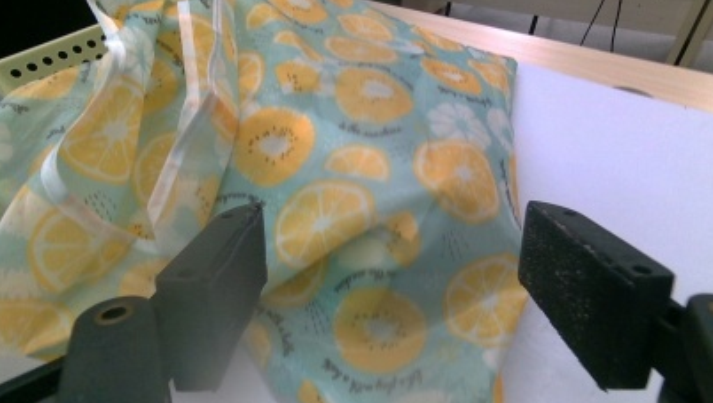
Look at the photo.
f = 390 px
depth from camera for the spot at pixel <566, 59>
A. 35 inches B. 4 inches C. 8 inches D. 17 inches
D.
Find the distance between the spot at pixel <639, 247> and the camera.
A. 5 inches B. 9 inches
B.
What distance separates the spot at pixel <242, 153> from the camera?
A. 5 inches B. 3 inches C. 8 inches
C.
